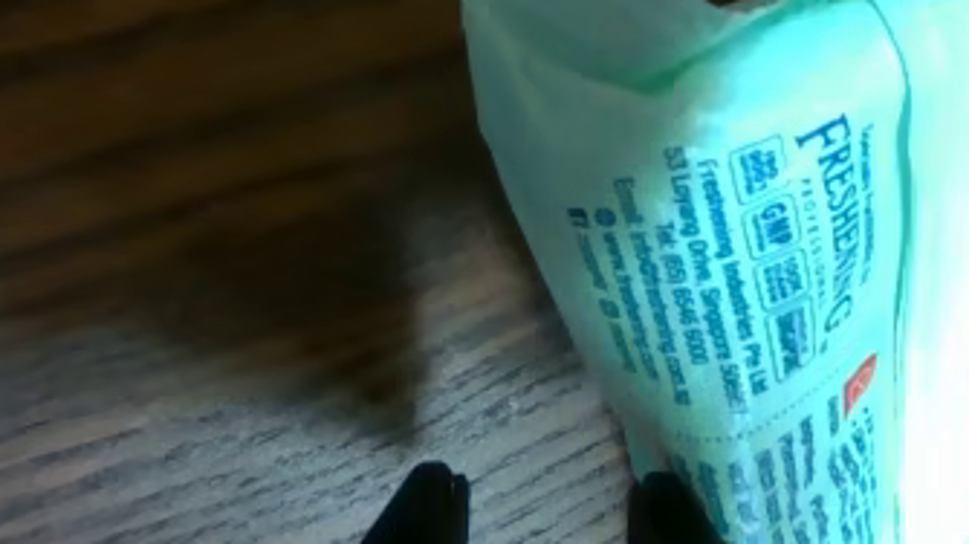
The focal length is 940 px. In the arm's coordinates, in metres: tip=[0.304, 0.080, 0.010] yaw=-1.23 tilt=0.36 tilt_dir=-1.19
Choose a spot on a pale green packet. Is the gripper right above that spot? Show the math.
Pale green packet: pixel (880, 186)
Where the gripper would land: (521, 416)
Gap right in the image: about 0.029 m
Gap up in the image: about 0.033 m
Image right, in the arm's axes = (cos(yaw), sin(yaw)) = (cos(-1.23), sin(-1.23)) = (0.334, -0.942)
Image up, in the arm's axes = (-sin(yaw), cos(yaw)) = (0.942, 0.334)
Move = gap right * image right + gap up * image up = 0.029 * (0.334, -0.942) + 0.033 * (0.942, 0.334) = (0.041, -0.016) m
New position = tip + move = (0.304, 0.080) + (0.041, -0.016) = (0.345, 0.064) m
Length of the move = sqrt(0.041^2 + (-0.016)^2) = 0.044 m
Lined up (within 0.02 m)? 0.044 >= 0.02, so no
